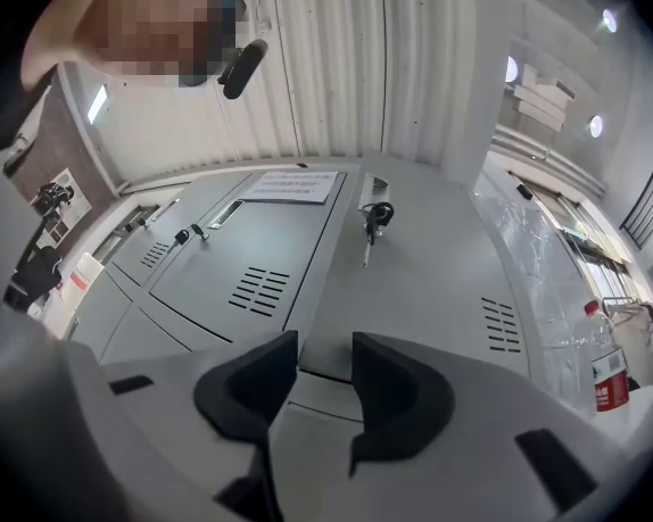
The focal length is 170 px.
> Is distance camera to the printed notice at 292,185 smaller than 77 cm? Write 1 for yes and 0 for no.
1
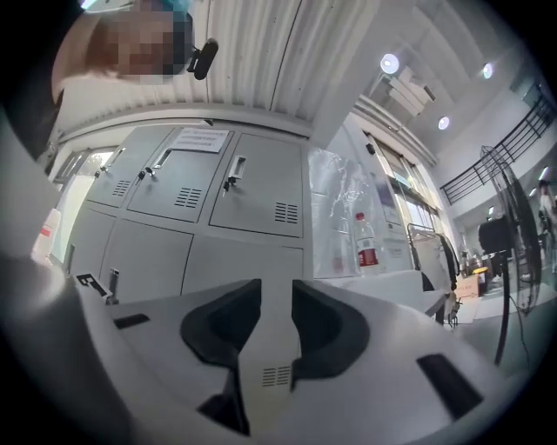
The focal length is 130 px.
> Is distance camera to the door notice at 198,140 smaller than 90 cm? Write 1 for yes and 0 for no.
1
